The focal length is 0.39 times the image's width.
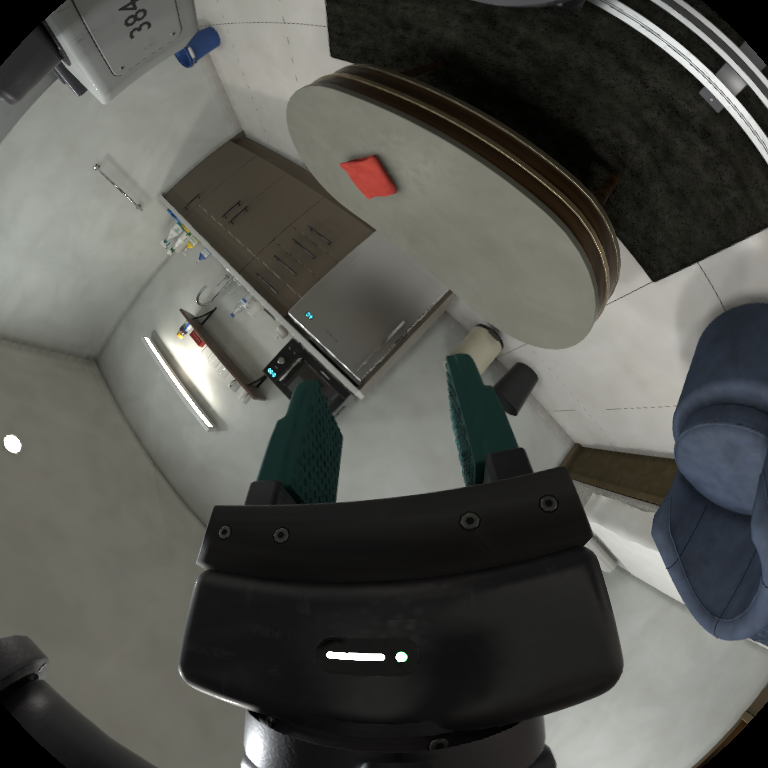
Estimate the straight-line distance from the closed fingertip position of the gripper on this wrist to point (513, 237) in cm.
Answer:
49.4

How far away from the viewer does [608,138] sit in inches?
16.81

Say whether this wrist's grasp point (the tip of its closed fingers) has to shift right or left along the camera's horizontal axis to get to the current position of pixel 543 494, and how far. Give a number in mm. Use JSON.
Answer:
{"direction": "right", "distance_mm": 33}

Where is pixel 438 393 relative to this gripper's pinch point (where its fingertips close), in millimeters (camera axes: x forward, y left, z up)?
(1990, -387, -60)

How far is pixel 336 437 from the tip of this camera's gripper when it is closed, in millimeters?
29

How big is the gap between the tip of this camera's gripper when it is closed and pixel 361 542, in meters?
0.078

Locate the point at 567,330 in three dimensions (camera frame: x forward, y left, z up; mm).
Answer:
(552, -392, 114)

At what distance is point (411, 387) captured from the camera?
83.50 inches

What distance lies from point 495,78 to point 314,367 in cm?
160.5

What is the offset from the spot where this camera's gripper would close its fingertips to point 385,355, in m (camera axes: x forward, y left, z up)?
(1.387, -0.005, 0.152)

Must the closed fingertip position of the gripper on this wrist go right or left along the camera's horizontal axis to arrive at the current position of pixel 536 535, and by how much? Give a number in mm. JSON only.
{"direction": "right", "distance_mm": 29}

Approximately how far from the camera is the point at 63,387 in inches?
57.38

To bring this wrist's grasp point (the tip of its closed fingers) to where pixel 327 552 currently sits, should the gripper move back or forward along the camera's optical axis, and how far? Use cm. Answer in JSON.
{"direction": "back", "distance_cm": 7.4}

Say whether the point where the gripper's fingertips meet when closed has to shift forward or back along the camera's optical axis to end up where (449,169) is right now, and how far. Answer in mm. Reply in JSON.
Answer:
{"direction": "forward", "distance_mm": 301}

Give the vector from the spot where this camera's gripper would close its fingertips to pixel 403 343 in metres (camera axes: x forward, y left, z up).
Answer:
(1.425, -0.100, 0.219)

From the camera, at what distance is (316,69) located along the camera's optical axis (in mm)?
798

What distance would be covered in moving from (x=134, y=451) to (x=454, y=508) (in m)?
2.859

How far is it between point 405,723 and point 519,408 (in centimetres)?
199.0

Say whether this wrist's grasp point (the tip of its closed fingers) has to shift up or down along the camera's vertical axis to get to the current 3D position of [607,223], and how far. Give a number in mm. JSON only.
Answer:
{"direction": "up", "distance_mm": 301}

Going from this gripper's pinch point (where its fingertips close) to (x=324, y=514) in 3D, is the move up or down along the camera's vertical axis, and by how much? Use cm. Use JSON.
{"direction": "down", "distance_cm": 2.3}
